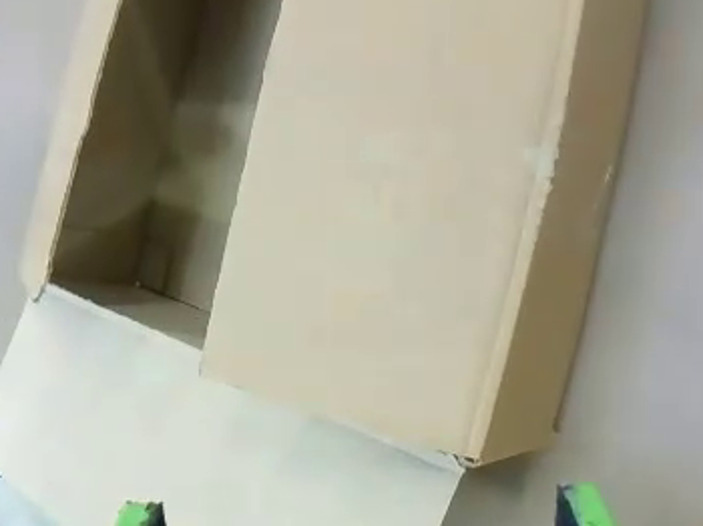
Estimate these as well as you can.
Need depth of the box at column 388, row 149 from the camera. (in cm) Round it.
28 cm
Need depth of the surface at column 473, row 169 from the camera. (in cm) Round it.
28 cm
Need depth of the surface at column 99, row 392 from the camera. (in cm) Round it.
40 cm
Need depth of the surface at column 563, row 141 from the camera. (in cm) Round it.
27 cm
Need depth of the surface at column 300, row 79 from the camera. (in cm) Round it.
30 cm
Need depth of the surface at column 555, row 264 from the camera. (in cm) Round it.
30 cm
